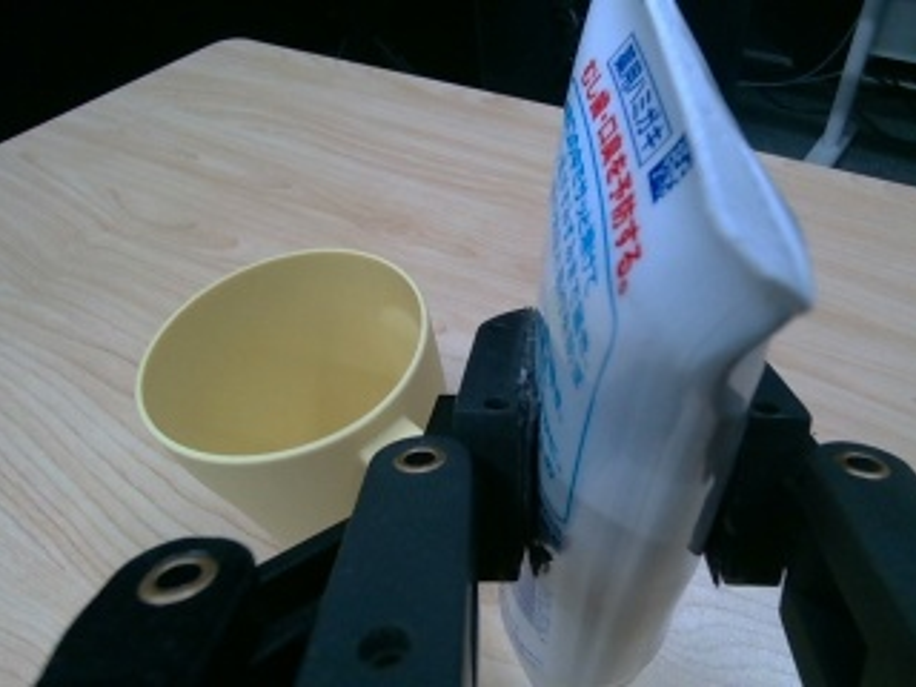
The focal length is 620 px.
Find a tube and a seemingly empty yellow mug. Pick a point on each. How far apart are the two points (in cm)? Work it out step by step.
Tube: pixel (651, 287), depth ≈ 6.1 cm
Seemingly empty yellow mug: pixel (293, 387), depth ≈ 23.8 cm
Difference in the image plane ≈ 11.2 cm
Depth difference = 23.8 − 6.1 = 17.7 cm
Straight-line distance = √(difference in the image plane² + depth difference²) = √(11.2² + 17.7²) = 20.9 cm
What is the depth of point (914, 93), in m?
1.687
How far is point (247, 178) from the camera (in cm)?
44.0
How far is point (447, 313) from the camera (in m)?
0.334
